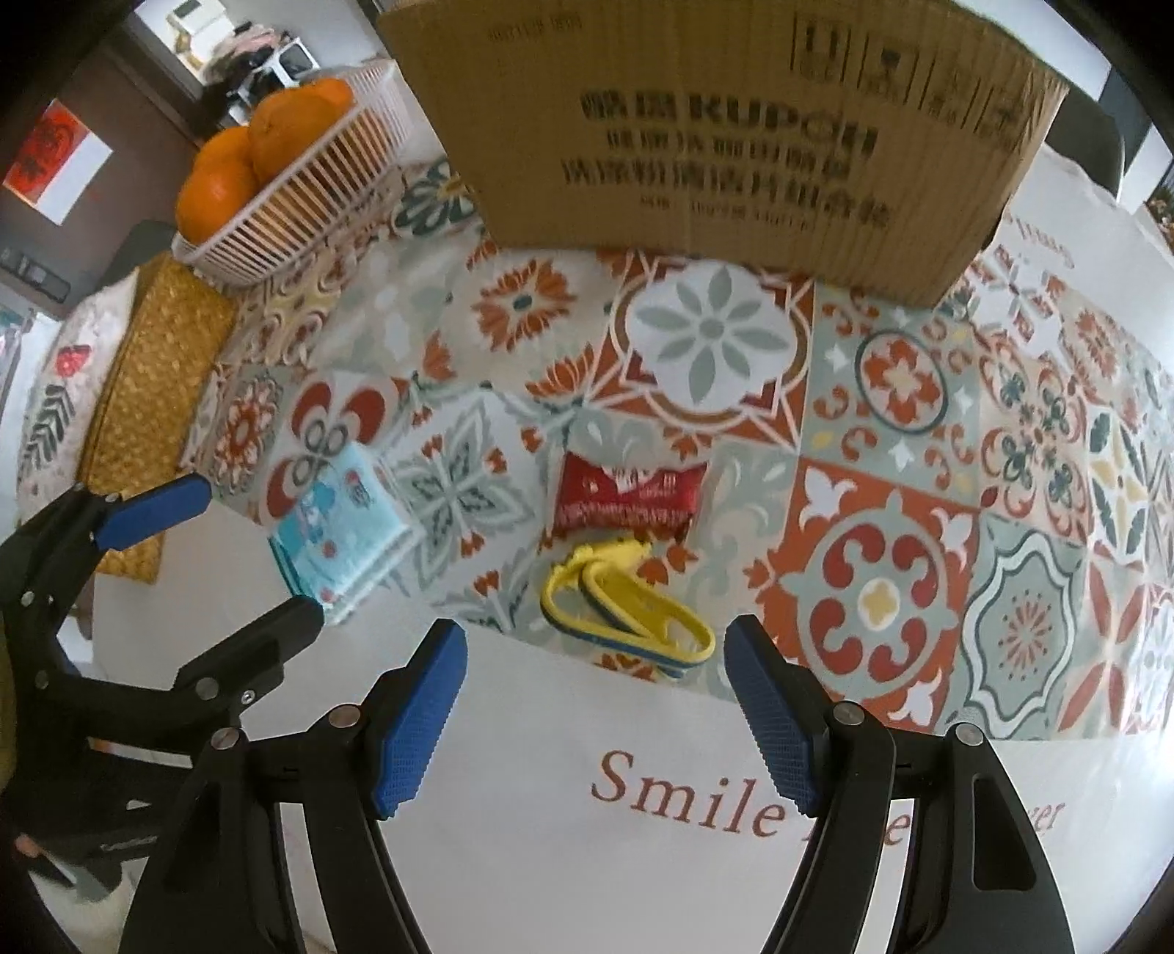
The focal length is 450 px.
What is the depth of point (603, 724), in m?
0.16
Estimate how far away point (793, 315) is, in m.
0.18
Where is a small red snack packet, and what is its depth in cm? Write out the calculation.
Position in the image: (609, 498)
Opposite edges: (558, 491), (699, 503)
Size in the image = √((699 − 558)² + (503 − 491)²) = 142 px
Real size ≈ 5.2 cm
Distance = focal length × real size / size in the image = 450 × 5.2 / 142 = 16.5 cm
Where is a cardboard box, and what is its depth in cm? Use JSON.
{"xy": [756, 177], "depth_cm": 12.9}
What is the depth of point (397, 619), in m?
0.19
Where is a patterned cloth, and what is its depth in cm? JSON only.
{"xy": [939, 498], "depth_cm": 15.1}
